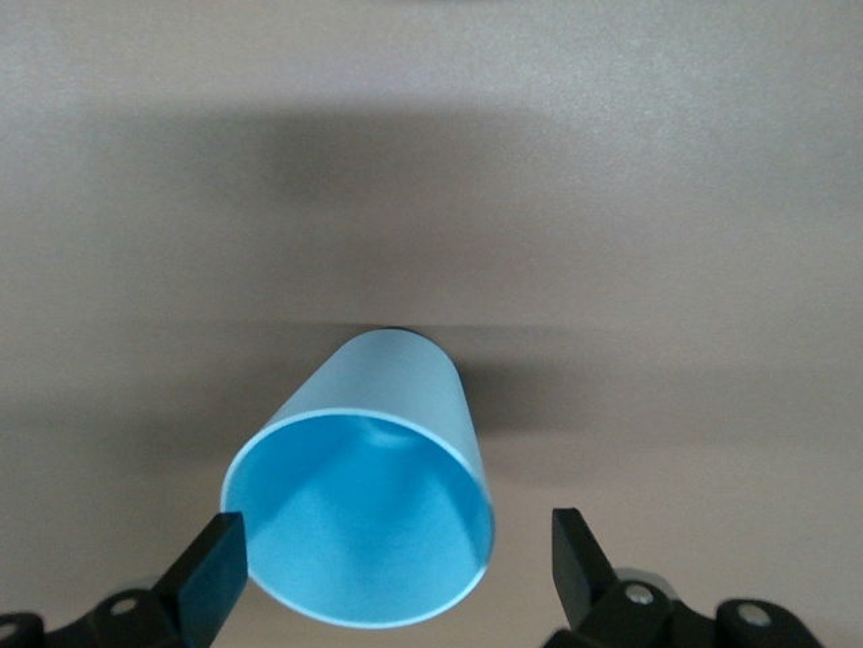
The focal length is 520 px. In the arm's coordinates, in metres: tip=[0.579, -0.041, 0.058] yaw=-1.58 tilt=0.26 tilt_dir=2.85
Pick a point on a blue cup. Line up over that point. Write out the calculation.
Blue cup: at (358, 489)
Spot straight below the gripper: (418, 412)
Error right in the image: about -0.022 m
Error up in the image: about -0.017 m
Image right, in the arm's axes = (cos(yaw), sin(yaw)) = (cos(-1.58), sin(-1.58)) = (-0.009, -1.000)
Image up, in the arm's axes = (-sin(yaw), cos(yaw)) = (1.000, -0.009)
Move = error right * image right + error up * image up = -0.022 * (-0.009, -1.000) + (-0.017) * (1.000, -0.009) = (-0.017, 0.022) m
Target = tip + move = (0.579, -0.041) + (-0.017, 0.022) = (0.562, -0.019) m
Length of the move = sqrt((-0.017)^2 + 0.022^2) = 0.028 m
Lined up to begin with (within 0.02 m)? 0.028 >= 0.02, so no
